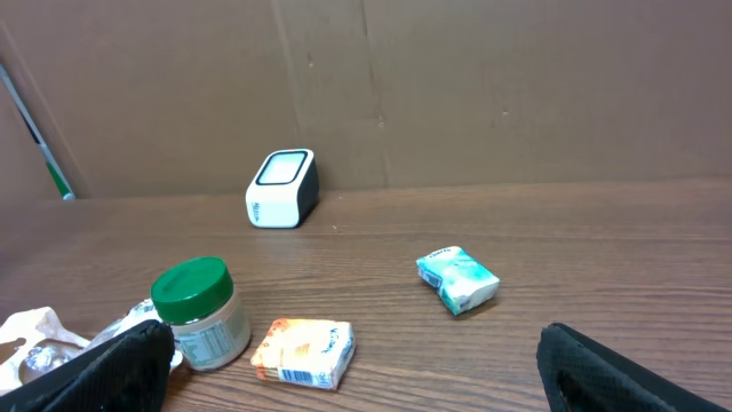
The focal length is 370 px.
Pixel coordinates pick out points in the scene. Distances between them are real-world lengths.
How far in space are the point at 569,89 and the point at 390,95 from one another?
0.841 ft

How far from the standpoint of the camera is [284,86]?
24.99 inches

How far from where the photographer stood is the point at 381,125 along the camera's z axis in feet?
2.022

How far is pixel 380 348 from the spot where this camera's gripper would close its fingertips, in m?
0.256

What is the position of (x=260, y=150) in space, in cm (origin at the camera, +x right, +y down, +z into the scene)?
(-19.6, -10.3, 70.9)

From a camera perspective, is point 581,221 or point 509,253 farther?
point 581,221

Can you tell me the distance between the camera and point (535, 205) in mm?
523

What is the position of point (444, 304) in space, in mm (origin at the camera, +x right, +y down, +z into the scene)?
(81, 100, 370)

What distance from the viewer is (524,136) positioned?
56.0 centimetres

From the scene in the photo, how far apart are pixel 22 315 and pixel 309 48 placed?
49.9 cm

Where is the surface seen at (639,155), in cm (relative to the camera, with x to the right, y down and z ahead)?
(39.8, -7.1, 52.8)

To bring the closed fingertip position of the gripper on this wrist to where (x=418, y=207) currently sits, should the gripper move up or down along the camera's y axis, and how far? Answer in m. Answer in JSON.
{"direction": "up", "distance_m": 0.030}

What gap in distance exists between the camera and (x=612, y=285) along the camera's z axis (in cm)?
35.8

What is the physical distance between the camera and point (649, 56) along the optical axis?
47.4 centimetres

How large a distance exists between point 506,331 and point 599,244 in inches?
7.12

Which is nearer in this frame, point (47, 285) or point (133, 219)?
point (47, 285)

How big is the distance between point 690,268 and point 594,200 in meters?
0.160

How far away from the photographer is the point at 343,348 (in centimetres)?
30.6

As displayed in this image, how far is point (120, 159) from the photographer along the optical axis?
2.769ft

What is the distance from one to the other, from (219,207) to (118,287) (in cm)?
23.8

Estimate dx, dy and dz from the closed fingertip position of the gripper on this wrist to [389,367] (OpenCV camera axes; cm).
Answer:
(2.3, 10.3, 21.7)

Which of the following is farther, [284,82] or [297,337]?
[284,82]

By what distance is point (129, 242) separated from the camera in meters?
0.621

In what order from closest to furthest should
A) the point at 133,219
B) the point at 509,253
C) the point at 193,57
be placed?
the point at 509,253
the point at 193,57
the point at 133,219

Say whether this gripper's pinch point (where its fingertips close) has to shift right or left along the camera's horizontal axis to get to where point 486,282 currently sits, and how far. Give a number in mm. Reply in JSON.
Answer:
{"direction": "right", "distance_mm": 115}

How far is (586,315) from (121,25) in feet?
2.797

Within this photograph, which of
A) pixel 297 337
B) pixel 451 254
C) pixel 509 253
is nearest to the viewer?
pixel 297 337
